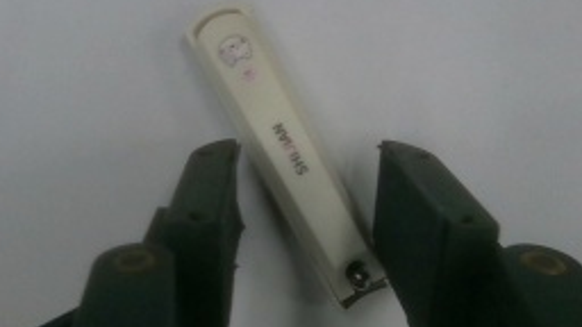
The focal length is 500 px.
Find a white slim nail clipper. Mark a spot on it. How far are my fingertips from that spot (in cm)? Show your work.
Where the fingertips would meet: at (301, 176), depth ≈ 11.2 cm
White slim nail clipper: at (235, 53), depth ≈ 11.1 cm
Ahead = object depth - fingertip depth = 11.1 - 11.2 = -0.1 cm
Right of the fingertips ≈ -1.5 cm
Down from the fingertips ≈ -2.8 cm
Distance = √(ahead² + right² + down²) = √((-0.1)² + (-1.5)² + (-2.8)²) = 3.2 cm
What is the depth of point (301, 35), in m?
0.115
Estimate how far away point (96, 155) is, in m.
0.112
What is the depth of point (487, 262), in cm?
6.8
